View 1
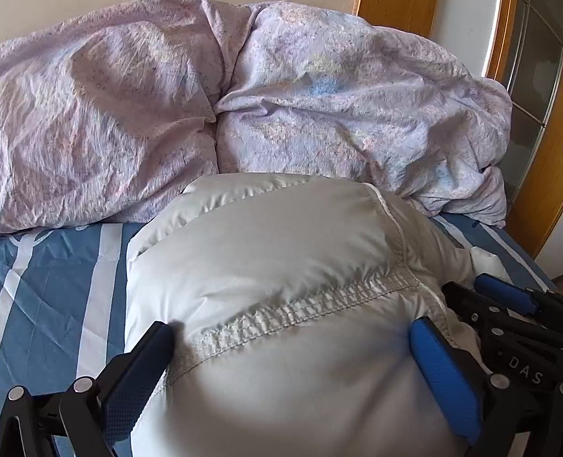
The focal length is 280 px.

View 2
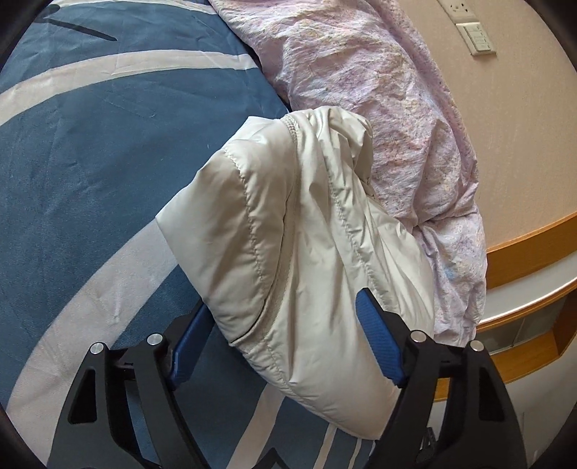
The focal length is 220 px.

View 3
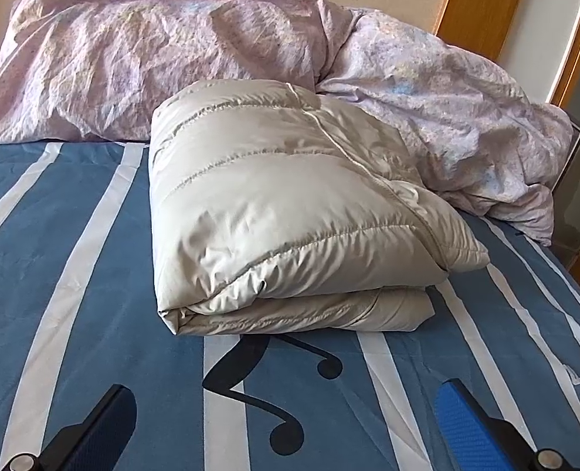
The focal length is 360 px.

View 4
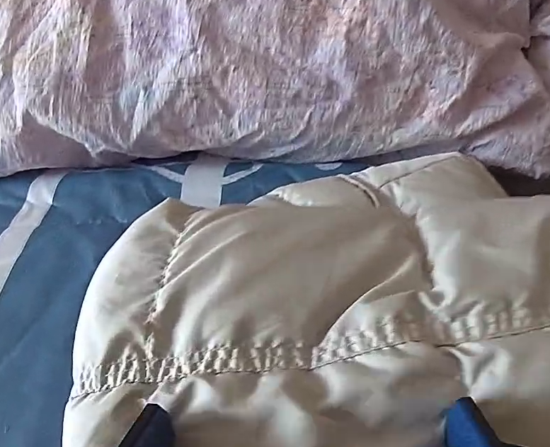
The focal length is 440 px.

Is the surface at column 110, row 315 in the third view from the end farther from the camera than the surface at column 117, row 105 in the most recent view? no
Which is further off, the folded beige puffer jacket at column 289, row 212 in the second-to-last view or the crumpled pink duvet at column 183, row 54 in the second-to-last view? the crumpled pink duvet
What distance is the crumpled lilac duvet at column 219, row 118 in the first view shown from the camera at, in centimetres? 36.0 cm
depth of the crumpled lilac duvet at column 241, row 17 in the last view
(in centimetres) 26.2 cm
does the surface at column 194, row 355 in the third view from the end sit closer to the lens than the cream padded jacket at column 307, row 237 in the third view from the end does yes
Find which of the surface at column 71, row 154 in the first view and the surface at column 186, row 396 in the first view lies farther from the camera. the surface at column 71, row 154 in the first view
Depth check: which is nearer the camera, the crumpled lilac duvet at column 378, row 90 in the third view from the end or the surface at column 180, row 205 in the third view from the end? the surface at column 180, row 205 in the third view from the end
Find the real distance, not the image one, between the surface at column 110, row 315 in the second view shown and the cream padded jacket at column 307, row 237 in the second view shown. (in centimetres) 10.9 cm
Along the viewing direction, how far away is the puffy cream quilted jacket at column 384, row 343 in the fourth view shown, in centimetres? 12.7 cm
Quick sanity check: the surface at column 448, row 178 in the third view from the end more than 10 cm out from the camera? yes
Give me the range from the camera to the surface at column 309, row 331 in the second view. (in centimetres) 10.3 cm
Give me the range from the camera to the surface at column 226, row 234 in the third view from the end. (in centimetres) 8.7 cm
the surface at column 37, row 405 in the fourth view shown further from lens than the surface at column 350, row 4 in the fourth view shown no
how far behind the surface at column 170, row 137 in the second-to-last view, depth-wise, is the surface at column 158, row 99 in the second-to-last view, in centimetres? 13.9 cm
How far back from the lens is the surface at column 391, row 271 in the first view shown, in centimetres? 11.7 cm
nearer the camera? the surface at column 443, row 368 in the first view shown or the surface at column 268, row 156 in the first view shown the surface at column 443, row 368 in the first view shown
